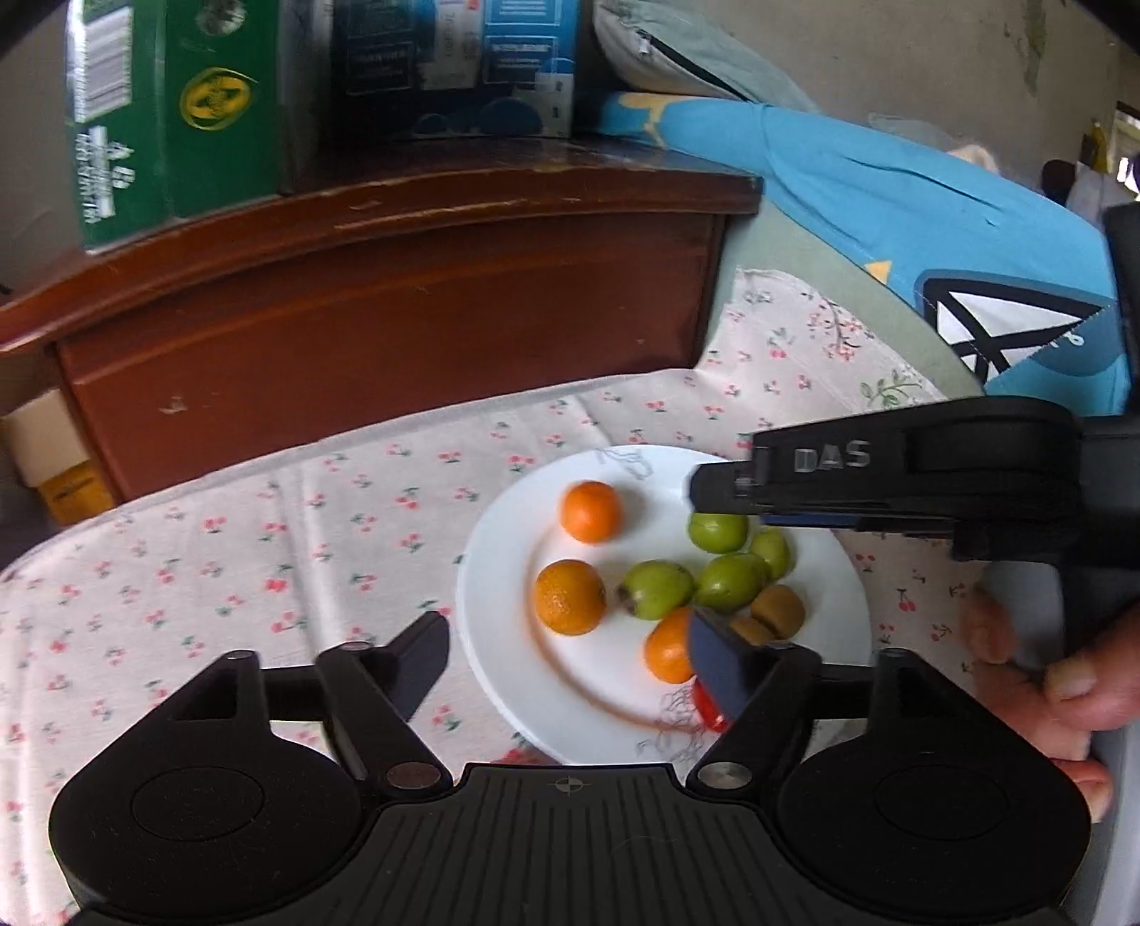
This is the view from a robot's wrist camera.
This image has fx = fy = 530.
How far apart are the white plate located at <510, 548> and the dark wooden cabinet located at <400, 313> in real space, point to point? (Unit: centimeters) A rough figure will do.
Looks like 15 cm.
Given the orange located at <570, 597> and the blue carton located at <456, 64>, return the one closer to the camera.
The orange, by the look of it.
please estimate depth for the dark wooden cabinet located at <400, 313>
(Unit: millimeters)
It's 279 mm away.
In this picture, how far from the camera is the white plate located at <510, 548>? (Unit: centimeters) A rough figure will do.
I'd say 26 cm.
